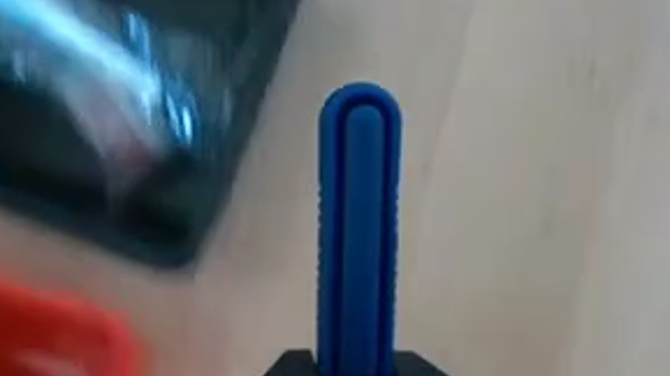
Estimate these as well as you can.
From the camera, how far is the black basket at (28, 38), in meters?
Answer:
0.20 m.
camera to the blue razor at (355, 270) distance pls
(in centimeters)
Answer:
9 cm.
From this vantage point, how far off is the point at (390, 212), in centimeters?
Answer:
10 cm.
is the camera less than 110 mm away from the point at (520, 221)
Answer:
No.
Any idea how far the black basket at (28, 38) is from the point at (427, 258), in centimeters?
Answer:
13 cm.
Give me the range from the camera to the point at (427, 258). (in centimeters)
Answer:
22 cm.
